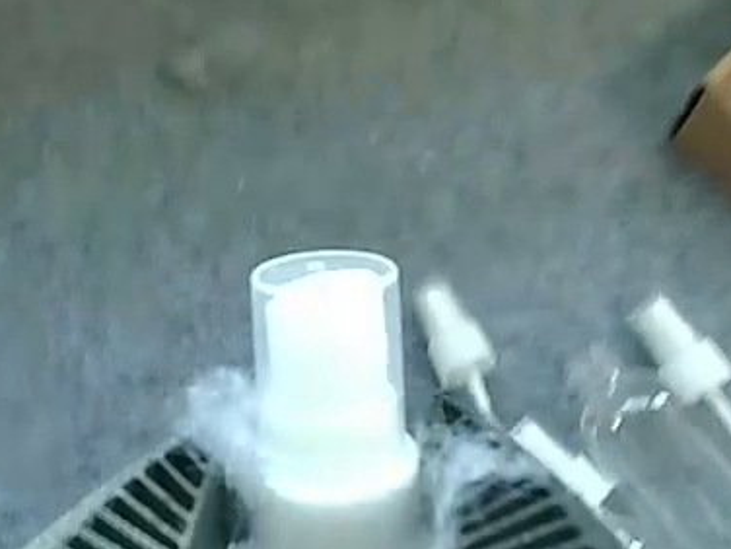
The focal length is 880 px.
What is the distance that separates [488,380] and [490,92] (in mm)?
135

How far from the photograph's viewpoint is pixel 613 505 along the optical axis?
1.132ft

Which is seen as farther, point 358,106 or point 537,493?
point 358,106

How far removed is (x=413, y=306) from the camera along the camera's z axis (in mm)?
372

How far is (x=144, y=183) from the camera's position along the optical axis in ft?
1.287

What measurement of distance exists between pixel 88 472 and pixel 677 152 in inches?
11.24

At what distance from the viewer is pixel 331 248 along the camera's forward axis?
0.383 meters

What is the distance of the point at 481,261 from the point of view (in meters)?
0.381

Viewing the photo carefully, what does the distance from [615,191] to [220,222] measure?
172 millimetres

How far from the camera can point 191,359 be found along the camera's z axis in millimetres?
363

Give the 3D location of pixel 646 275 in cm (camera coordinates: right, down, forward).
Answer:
(11.6, 0.1, 37.9)

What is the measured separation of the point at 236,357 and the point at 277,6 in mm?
175

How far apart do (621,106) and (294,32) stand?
0.503ft

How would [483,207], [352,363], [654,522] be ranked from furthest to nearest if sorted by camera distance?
1. [483,207]
2. [654,522]
3. [352,363]

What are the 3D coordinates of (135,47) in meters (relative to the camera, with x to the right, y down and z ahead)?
(-0.110, -0.109, 0.417)

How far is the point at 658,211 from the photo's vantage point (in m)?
0.390

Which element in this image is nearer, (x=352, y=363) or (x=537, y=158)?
(x=352, y=363)

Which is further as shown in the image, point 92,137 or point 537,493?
point 92,137

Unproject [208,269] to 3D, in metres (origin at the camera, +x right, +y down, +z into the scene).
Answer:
(-0.068, -0.002, 0.378)

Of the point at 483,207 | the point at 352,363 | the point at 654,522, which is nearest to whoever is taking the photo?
the point at 352,363

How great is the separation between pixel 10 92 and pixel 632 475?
323 mm

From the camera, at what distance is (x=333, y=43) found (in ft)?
1.372

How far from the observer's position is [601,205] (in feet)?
1.281
